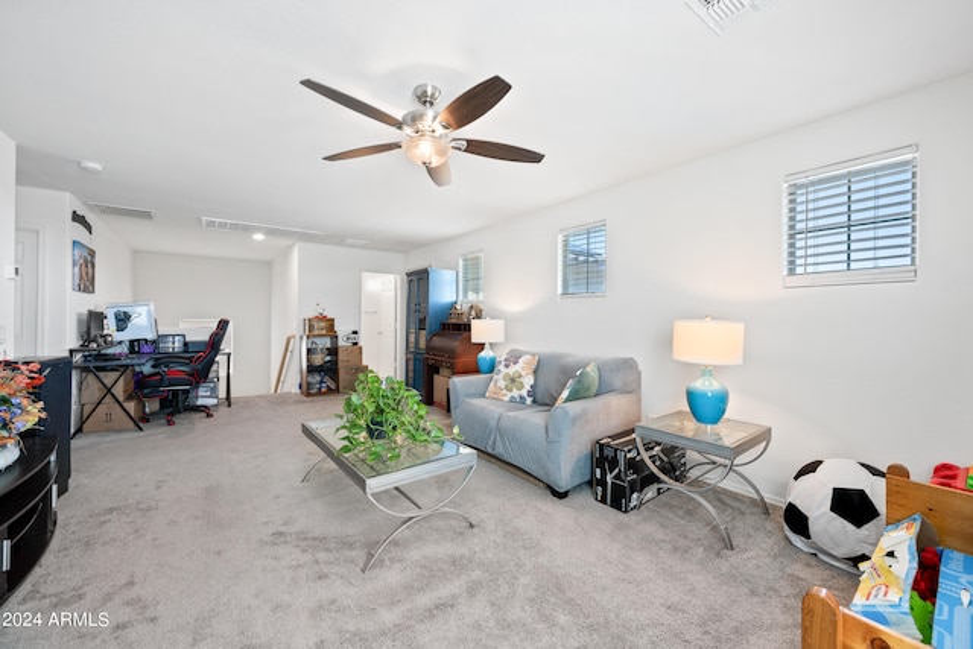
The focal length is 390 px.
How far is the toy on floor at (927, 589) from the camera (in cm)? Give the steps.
Endpoints: (931, 547), (921, 640)
Real span ≈ 24.9 cm
Apparent span = sqrt((931 - 921)^2 + (640 - 547)^2) = 94 px
Distance = focal length * real span / apparent span = 390 * 24.9 / 94 = 103.3 cm
